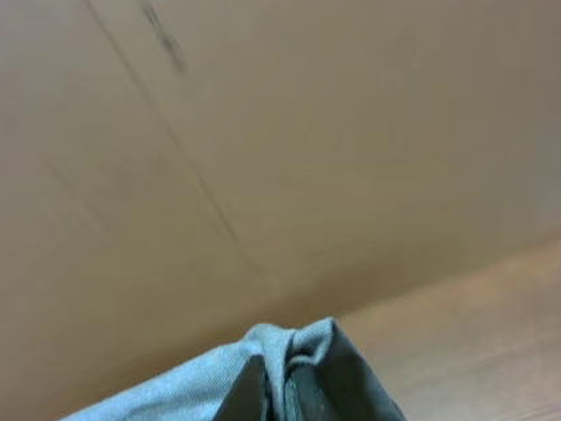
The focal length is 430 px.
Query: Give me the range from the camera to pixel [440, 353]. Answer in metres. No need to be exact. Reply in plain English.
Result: The depth of pixel [440, 353] is 0.66 m.
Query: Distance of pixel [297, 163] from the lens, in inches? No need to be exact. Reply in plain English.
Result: Along the camera's viewing axis, pixel [297, 163] is 22 in out.
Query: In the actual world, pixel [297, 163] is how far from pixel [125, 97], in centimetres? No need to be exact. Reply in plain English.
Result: The distance separating pixel [297, 163] and pixel [125, 97] is roughly 22 cm.
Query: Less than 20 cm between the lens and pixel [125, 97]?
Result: no
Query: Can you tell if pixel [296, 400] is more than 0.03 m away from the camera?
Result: yes
